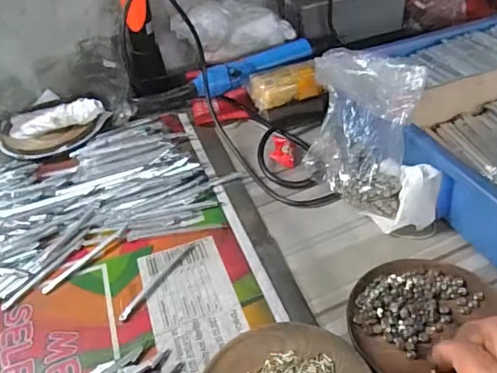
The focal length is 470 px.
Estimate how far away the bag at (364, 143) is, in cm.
45.1
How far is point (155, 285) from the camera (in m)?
0.407
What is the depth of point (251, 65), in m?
0.582
